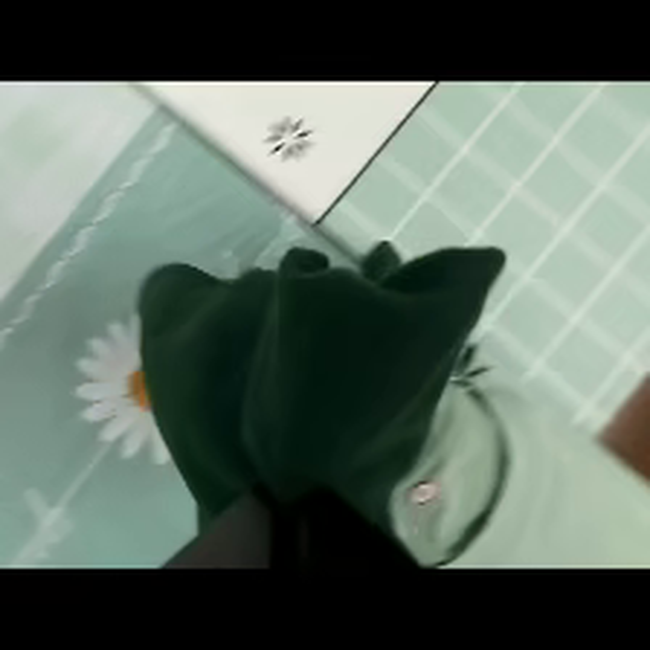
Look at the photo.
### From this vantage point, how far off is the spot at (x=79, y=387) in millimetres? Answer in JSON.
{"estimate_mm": 535}

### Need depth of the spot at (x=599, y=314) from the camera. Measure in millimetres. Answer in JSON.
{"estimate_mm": 547}

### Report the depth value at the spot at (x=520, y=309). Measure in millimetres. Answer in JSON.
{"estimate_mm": 545}

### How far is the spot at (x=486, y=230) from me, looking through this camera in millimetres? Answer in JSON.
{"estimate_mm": 548}

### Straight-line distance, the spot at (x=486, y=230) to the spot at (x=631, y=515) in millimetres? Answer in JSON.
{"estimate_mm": 257}

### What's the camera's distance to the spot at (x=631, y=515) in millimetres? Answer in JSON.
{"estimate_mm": 537}

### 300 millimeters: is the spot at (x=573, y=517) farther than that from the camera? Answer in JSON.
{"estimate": true}

